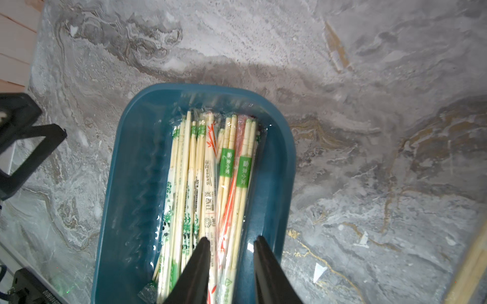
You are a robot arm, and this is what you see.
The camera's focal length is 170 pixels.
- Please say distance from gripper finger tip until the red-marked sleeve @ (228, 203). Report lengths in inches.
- From the fingertips, the distance to the red-marked sleeve @ (228, 203) comes to 3.0 inches.
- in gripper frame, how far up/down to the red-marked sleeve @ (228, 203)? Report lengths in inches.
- The TCP, moving up or down in the gripper frame to center on the red-marked sleeve @ (228, 203), needs to go 1.3 inches down.
